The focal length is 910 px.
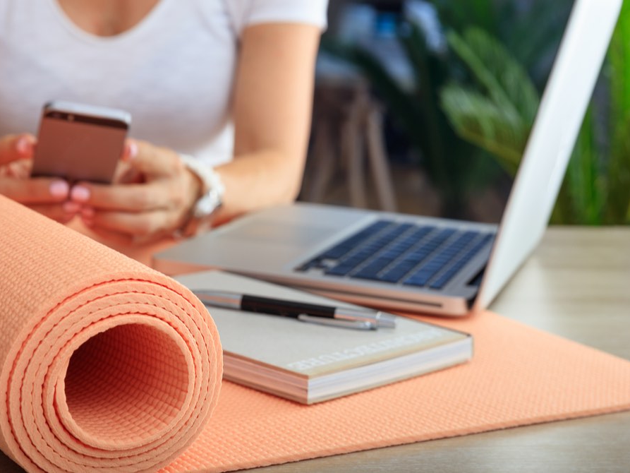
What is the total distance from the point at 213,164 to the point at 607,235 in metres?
0.61

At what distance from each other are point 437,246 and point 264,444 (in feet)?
1.46

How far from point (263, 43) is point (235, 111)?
0.35ft

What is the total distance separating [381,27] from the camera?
5187 millimetres

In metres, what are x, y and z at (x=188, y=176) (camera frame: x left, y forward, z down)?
(0.14, 0.98, -0.07)

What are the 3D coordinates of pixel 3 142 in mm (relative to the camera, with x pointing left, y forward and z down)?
(307, 889, -93)

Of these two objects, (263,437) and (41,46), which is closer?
(263,437)

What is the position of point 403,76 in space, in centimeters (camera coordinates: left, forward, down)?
(-46, 484, -84)

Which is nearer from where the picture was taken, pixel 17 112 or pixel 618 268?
pixel 618 268

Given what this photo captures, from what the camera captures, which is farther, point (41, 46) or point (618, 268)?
point (41, 46)

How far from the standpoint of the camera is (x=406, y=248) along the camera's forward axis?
87cm

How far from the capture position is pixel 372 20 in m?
5.21

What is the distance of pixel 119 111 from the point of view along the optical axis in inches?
31.4

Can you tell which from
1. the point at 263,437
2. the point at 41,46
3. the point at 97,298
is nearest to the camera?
the point at 97,298

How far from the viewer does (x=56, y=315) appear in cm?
39

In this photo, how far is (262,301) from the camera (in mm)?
635

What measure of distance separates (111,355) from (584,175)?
2.51 meters

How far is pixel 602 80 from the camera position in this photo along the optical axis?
401 cm

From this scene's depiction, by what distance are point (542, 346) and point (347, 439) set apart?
0.24m

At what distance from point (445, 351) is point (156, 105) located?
0.85m

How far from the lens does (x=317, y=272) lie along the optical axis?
776mm

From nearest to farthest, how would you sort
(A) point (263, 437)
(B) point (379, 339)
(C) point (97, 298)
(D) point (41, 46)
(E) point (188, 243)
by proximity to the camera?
(C) point (97, 298), (A) point (263, 437), (B) point (379, 339), (E) point (188, 243), (D) point (41, 46)

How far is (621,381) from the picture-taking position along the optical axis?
610mm
